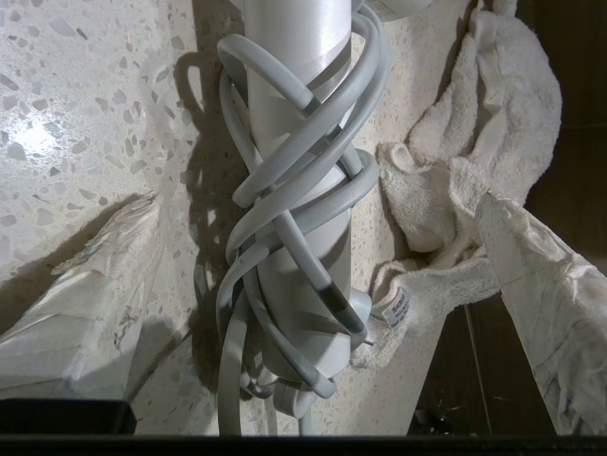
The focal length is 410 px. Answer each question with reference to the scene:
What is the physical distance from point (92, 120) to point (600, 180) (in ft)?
1.656

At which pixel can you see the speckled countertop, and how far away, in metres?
[11,126], 0.098 metres

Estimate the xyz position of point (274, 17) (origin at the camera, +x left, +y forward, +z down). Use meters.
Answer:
(0.008, 0.115, -0.060)

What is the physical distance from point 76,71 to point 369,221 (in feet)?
0.600

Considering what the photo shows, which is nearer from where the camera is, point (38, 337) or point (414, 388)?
point (38, 337)

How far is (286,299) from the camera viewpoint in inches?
5.30

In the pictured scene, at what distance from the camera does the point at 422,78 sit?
30.9cm

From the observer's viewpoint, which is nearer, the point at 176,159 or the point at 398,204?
the point at 176,159

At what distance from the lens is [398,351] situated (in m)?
0.303

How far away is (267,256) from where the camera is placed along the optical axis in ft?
0.427

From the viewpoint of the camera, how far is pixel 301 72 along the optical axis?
0.120 m

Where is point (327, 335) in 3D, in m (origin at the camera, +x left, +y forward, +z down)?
(-0.008, 0.140, 0.037)

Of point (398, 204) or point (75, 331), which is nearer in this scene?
point (75, 331)

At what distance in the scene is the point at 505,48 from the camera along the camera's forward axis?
0.345m

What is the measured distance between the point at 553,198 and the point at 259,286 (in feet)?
1.393

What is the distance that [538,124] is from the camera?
1.110 ft

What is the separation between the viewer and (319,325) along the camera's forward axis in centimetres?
13.8

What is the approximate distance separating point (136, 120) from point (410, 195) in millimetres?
180
